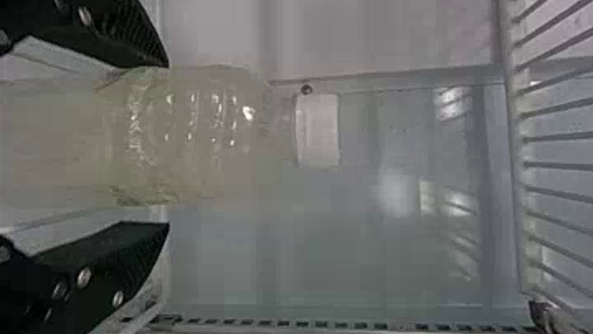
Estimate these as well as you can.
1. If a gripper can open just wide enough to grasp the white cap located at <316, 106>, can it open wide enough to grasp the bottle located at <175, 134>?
no
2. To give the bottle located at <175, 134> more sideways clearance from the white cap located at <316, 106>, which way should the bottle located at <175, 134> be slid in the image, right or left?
left
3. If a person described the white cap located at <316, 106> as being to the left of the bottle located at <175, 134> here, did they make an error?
yes
